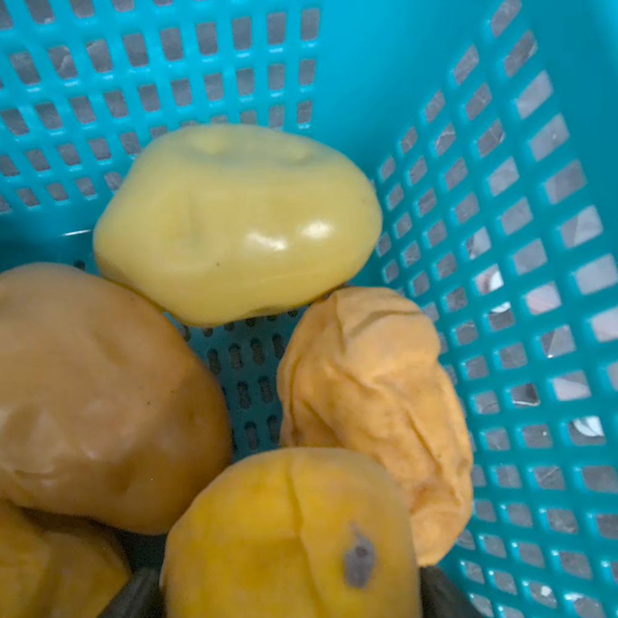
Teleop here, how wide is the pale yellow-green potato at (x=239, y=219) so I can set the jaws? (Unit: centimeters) 7.0cm
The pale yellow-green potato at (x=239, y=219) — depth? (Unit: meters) 0.115m
